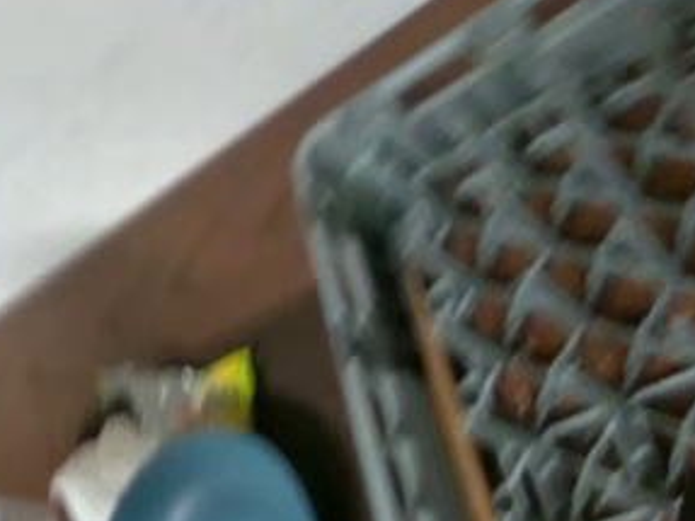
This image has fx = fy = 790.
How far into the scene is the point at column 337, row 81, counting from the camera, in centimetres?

Roughly 66.0 centimetres.

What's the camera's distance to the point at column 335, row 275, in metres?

Roughly 0.466 metres.

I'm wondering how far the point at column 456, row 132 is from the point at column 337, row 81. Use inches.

Roughly 6.6 inches.

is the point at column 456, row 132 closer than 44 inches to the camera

Yes.

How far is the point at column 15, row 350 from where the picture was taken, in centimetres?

Roughly 80.5 centimetres.

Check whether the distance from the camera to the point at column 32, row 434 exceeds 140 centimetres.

No.

